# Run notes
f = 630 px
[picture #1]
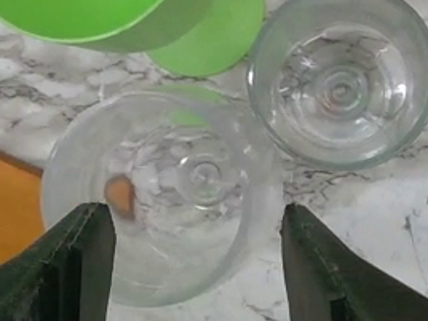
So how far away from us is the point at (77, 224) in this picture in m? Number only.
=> 0.13
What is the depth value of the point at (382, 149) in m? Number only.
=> 0.32
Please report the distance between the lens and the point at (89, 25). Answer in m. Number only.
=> 0.24
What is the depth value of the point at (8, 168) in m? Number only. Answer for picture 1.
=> 0.35
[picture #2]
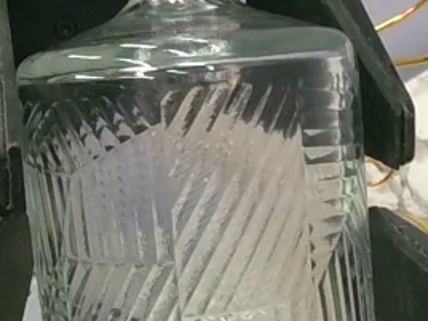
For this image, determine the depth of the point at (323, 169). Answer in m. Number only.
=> 0.11
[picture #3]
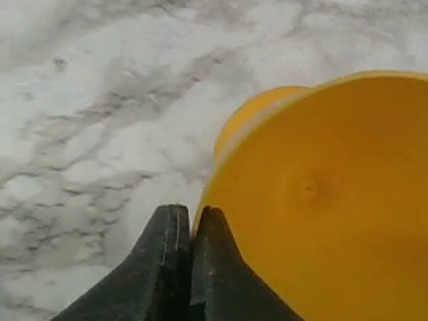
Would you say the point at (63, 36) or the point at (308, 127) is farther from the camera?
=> point at (63, 36)
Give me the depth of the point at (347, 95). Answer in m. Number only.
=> 0.18
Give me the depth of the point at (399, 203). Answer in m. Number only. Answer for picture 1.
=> 0.33
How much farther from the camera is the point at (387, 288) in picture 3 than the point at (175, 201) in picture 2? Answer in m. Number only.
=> 0.09
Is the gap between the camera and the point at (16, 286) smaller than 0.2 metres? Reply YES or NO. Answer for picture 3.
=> NO
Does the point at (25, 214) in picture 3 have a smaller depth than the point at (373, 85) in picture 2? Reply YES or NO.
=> NO
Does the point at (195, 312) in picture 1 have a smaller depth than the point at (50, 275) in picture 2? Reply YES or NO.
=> NO
